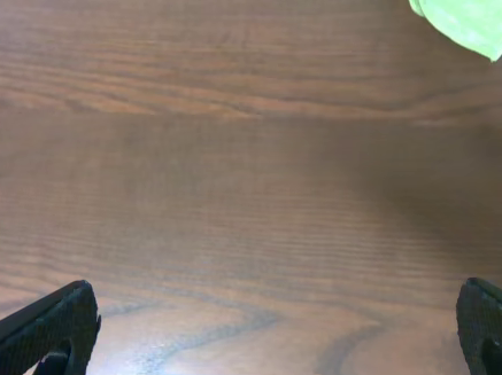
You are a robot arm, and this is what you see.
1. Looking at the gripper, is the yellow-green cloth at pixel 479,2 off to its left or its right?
The yellow-green cloth at pixel 479,2? right.
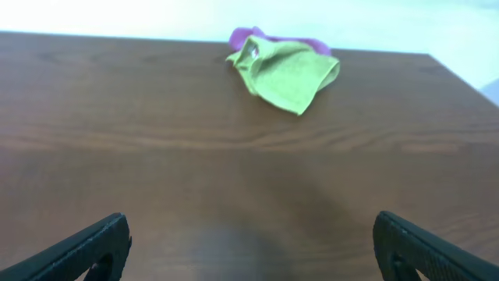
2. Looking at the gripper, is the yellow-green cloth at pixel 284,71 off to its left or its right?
The yellow-green cloth at pixel 284,71? right.
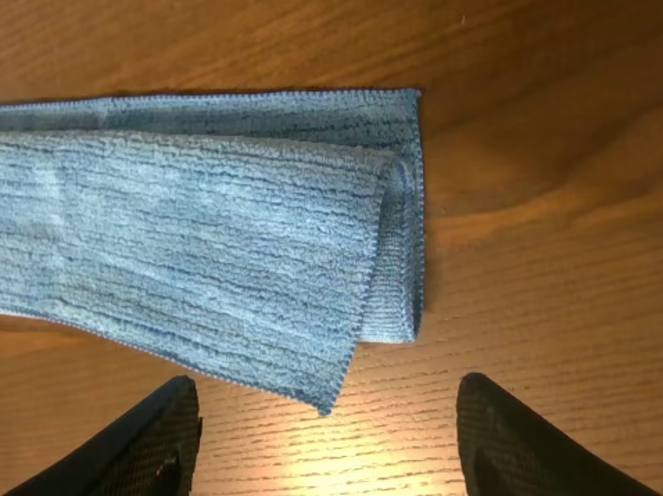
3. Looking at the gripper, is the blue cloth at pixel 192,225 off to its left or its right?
The blue cloth at pixel 192,225? left.
